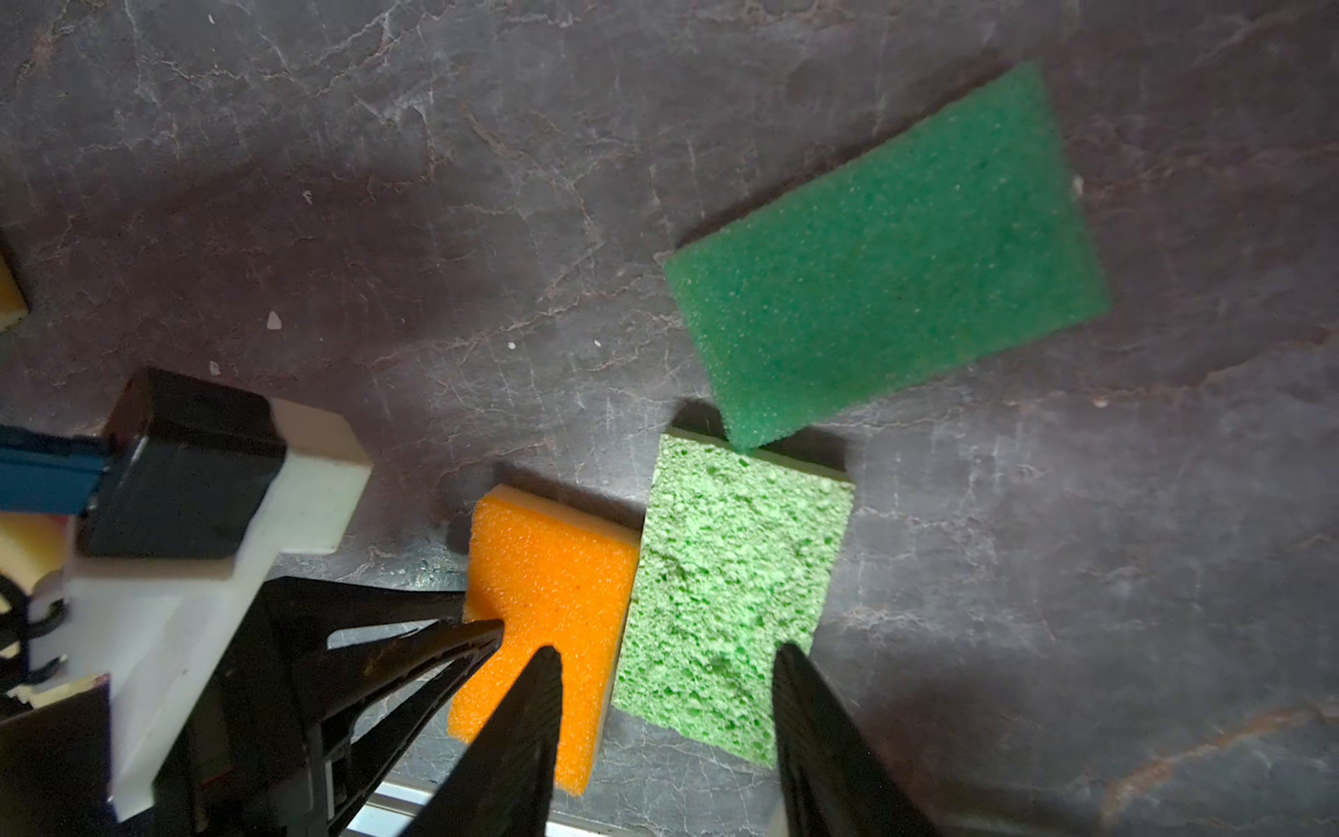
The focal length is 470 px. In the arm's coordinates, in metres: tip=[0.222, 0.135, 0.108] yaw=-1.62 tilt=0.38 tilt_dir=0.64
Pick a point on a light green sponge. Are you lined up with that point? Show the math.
Light green sponge: pixel (746, 518)
Spot straight below the gripper: (717, 518)
Offset right in the picture ≈ 0.010 m
Offset up in the picture ≈ 0.001 m
Picture right, in the arm's axes = (cos(yaw), sin(yaw)) = (cos(-1.62), sin(-1.62)) = (-0.049, -0.999)
Picture up, in the arm's axes = (-sin(yaw), cos(yaw)) = (0.999, -0.049)
Move = offset right × picture right + offset up × picture up = 0.010 × (-0.049, -0.999) + 0.001 × (0.999, -0.049) = (0.001, -0.010) m
Target = tip + move = (0.222, 0.135) + (0.001, -0.010) = (0.223, 0.125) m
Distance to move = √(0.001² + (-0.010)²) = 0.010 m
Lined up (within 0.02 m)? 0.010 < 0.02, so yes
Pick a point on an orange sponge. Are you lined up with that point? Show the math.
Orange sponge: pixel (551, 559)
Spot straight below the gripper: (717, 518)
Offset right in the picture ≈ -0.068 m
Offset up in the picture ≈ -0.023 m
Picture right, in the arm's axes = (cos(yaw), sin(yaw)) = (cos(-1.62), sin(-1.62)) = (-0.049, -0.999)
Picture up, in the arm's axes = (-sin(yaw), cos(yaw)) = (0.999, -0.049)
Move = offset right × picture right + offset up × picture up = -0.068 × (-0.049, -0.999) + (-0.023) × (0.999, -0.049) = (-0.020, 0.069) m
Target = tip + move = (0.222, 0.135) + (-0.020, 0.069) = (0.202, 0.204) m
Distance to move = √((-0.020)² + 0.069²) = 0.072 m
Lined up (within 0.02 m)? 0.072 ≥ 0.02, so no
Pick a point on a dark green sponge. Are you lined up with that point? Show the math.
Dark green sponge: pixel (923, 259)
Spot straight below the gripper: (717, 518)
Offset right in the picture ≈ 0.060 m
Offset up in the picture ≈ 0.085 m
Picture right, in the arm's axes = (cos(yaw), sin(yaw)) = (cos(-1.62), sin(-1.62)) = (-0.049, -0.999)
Picture up, in the arm's axes = (-sin(yaw), cos(yaw)) = (0.999, -0.049)
Move = offset right × picture right + offset up × picture up = 0.060 × (-0.049, -0.999) + 0.085 × (0.999, -0.049) = (0.082, -0.064) m
Target = tip + move = (0.222, 0.135) + (0.082, -0.064) = (0.304, 0.071) m
Distance to move = √(0.082² + (-0.064)²) = 0.104 m
Lined up (within 0.02 m)? 0.104 ≥ 0.02, so no
